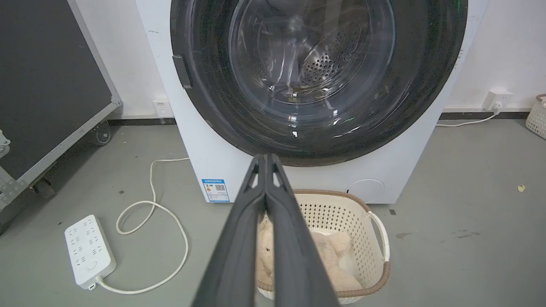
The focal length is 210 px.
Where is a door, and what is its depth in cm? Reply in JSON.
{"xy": [213, 102], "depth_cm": 42.8}
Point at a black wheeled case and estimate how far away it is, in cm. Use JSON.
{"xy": [46, 85], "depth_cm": 72.4}
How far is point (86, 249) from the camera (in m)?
0.592
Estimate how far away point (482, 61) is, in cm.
85.4
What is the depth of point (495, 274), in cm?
49.4
